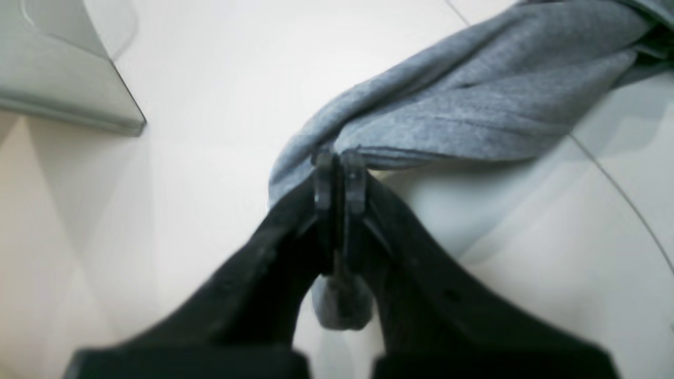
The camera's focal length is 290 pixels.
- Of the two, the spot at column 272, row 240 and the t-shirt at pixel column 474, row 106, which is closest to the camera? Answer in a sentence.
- The spot at column 272, row 240 is closer to the camera.
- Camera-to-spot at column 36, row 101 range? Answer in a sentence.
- It's 24.3 cm away.
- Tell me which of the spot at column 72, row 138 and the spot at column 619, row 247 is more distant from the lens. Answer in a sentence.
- The spot at column 72, row 138 is the more distant one.
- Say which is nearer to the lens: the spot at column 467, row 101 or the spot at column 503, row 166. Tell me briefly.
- the spot at column 467, row 101
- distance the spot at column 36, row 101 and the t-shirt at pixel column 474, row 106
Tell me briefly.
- roughly 34.9 cm
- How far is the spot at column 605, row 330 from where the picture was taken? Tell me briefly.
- Somewhere near 19.2 cm.
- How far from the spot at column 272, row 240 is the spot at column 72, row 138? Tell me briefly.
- About 46.8 cm.
